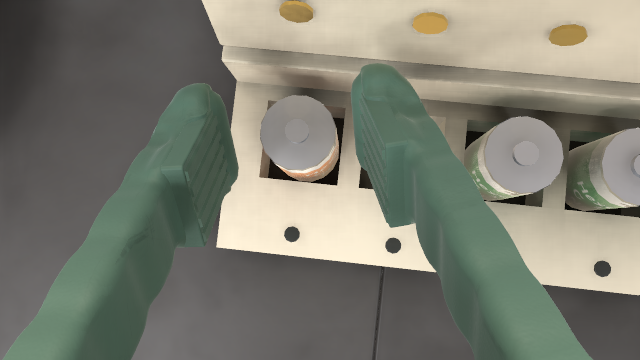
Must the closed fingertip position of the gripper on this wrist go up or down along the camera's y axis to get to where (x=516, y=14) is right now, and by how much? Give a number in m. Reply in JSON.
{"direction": "up", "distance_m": 0.028}

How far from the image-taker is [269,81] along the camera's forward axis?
0.724 feet

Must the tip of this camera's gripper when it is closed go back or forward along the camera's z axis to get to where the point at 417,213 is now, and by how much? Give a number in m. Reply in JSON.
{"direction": "back", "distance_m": 0.042}

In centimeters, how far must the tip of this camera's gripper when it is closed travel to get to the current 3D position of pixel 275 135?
2.4

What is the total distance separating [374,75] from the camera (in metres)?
0.158

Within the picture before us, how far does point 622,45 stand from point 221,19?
117mm

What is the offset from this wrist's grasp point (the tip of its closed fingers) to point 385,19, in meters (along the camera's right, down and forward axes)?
(0.027, -0.030, -0.009)

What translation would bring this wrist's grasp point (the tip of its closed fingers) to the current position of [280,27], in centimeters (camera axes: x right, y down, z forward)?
(-0.4, -3.0, 0.3)

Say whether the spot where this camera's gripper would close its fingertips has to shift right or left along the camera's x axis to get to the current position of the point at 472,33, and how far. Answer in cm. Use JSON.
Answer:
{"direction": "right", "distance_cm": 5.2}

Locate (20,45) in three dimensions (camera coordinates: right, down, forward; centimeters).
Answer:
(-13.8, -6.2, 27.0)

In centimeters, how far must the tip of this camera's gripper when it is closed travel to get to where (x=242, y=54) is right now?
3.9

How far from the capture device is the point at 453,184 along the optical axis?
12.3 cm

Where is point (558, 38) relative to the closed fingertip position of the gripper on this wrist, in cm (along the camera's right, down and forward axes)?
(7.5, -2.3, -1.2)

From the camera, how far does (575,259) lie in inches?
8.44

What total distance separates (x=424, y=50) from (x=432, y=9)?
0.077ft

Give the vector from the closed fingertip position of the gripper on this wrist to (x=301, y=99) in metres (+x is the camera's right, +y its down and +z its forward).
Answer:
(0.002, -0.011, 0.024)

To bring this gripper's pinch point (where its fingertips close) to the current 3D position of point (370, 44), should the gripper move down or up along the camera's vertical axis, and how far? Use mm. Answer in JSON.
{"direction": "up", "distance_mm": 26}

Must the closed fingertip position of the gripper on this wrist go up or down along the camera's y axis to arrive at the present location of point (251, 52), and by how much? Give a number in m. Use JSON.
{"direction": "up", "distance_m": 0.027}

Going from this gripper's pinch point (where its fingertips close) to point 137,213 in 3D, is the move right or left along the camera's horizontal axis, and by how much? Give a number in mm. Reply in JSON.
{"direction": "left", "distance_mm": 32}
